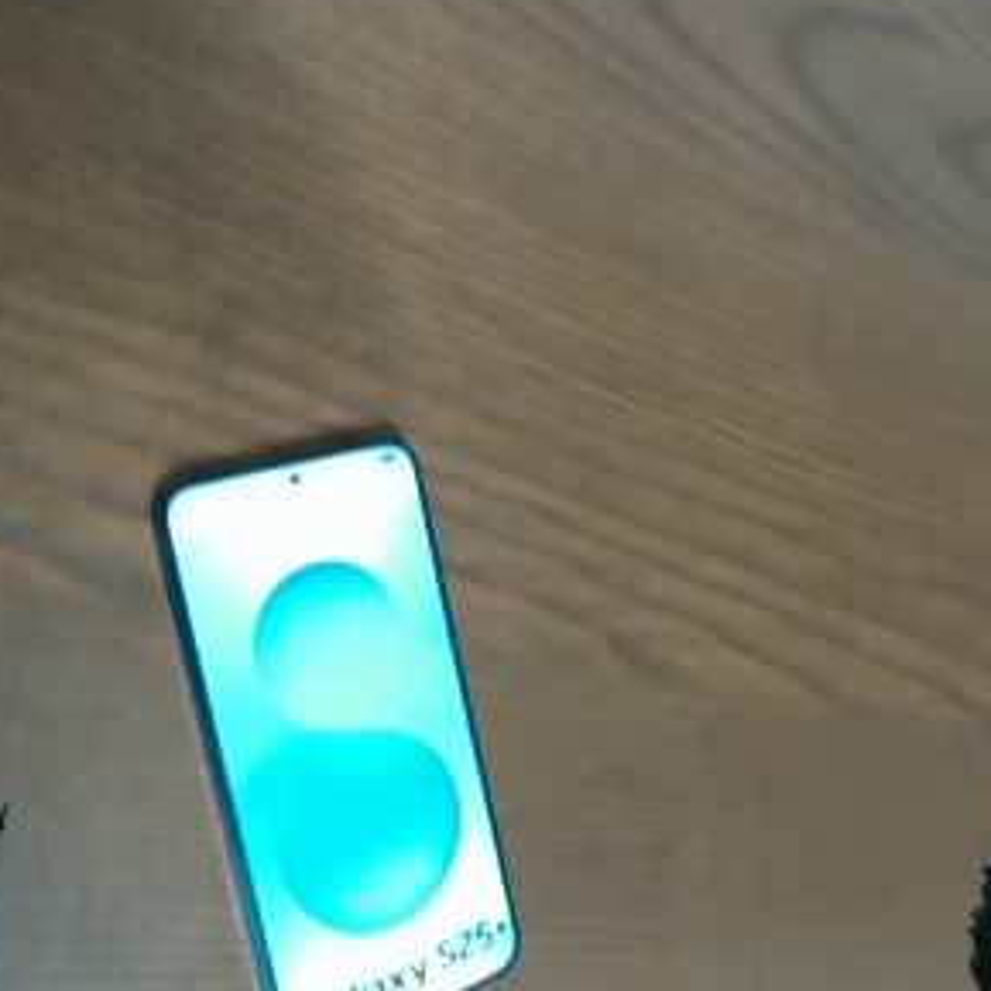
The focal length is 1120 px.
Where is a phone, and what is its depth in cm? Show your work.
Position in the image: (300, 546)
Edge pixels: (214, 776), (472, 718)
Size in pixels = √((472 − 214)² + (776 − 718)²) = 264 px
Physical size ≈ 7.4 cm
Depth = focal length × physical size ÷ size in pixels = 1120 × 7.4 ÷ 264 = 31.4 cm
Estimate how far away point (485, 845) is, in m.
0.319
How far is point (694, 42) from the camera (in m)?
0.395
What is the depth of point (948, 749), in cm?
45.4
